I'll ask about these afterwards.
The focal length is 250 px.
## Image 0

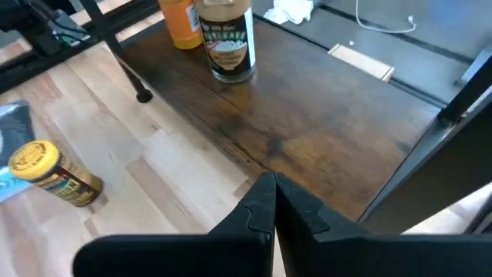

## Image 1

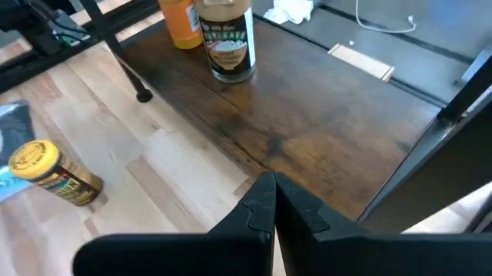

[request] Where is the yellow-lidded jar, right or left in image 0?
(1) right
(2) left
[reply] (2)
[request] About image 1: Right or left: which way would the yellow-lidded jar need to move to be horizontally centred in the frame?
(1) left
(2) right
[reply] (2)
